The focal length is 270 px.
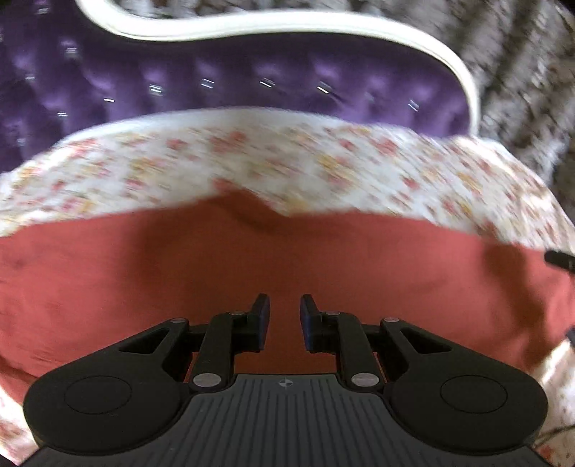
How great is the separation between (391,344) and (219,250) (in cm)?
17.4

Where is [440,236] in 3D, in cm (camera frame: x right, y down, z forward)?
(18.0, -0.4, 27.6)

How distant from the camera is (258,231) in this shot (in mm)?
239

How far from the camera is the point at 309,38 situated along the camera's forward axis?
36.7 centimetres

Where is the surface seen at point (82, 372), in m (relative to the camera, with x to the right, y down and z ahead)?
(-0.057, 0.037, 0.052)

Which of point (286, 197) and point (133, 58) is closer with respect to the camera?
point (286, 197)

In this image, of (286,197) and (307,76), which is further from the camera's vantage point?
(307,76)

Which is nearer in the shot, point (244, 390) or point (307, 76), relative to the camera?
point (244, 390)

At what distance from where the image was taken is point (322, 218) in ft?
0.828

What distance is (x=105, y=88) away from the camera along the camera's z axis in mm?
347

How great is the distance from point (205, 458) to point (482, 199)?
0.491m

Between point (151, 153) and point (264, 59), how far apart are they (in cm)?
24.3

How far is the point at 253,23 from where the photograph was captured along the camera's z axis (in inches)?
13.87

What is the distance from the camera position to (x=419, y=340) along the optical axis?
77 millimetres

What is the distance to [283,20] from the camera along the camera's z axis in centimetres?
35.2

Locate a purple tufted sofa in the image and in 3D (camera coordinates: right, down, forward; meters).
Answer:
(251,83), at (-0.059, -0.271, 0.406)

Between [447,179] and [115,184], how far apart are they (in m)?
0.499

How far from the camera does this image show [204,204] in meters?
0.253
